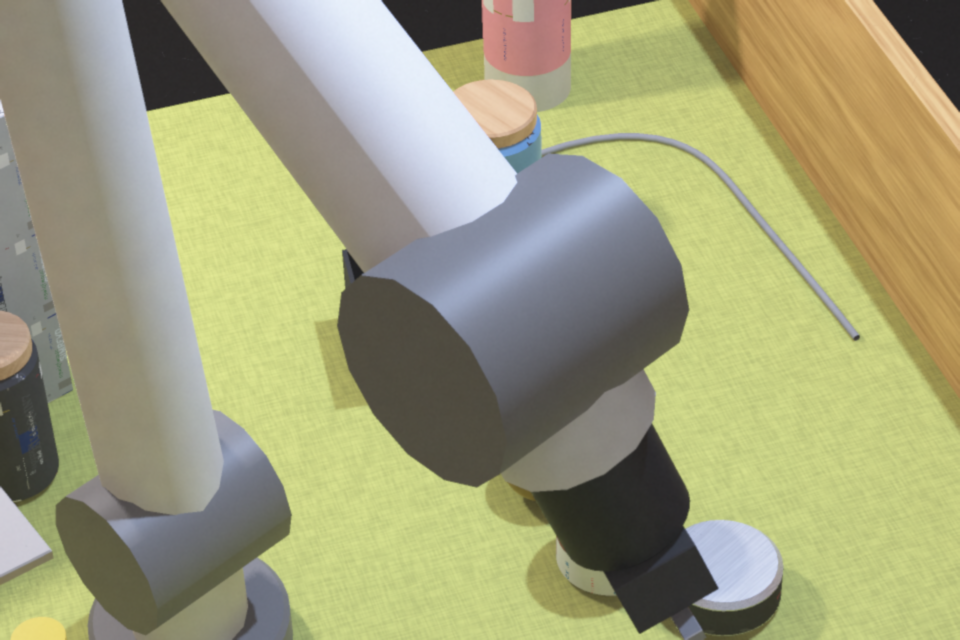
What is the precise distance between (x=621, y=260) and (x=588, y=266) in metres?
0.018

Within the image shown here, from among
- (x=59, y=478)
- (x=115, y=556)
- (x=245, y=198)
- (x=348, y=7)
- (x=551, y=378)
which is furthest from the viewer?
(x=245, y=198)

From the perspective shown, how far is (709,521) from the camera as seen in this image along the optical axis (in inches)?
70.97

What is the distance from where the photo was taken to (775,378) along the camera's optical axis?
1.960 meters

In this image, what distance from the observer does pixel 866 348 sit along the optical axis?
198.2 cm

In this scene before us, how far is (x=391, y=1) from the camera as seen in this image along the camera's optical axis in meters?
3.547

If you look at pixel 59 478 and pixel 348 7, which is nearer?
pixel 348 7

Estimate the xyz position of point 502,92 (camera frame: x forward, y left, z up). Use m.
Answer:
(2.033, -0.018, 0.182)

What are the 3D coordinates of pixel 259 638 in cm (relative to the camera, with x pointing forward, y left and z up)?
(173.4, 15.0, -21.7)

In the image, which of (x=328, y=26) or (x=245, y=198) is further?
(x=245, y=198)

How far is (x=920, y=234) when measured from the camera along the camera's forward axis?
6.354ft

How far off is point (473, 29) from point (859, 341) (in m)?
1.590

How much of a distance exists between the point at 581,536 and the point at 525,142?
2.859ft

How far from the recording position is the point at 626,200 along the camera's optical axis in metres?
1.115

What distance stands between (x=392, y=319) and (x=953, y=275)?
0.892m

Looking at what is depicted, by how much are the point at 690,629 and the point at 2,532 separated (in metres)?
0.455

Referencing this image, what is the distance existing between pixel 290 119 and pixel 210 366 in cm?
86.2

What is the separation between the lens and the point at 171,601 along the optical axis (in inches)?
64.56

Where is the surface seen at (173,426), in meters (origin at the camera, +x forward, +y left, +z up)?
(1.597, 0.193, -0.067)

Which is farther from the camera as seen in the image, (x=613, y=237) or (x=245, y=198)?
(x=245, y=198)

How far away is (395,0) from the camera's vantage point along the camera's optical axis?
354.8 cm

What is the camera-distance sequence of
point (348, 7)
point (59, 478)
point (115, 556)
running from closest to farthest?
point (348, 7), point (115, 556), point (59, 478)

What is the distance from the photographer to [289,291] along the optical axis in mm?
2050
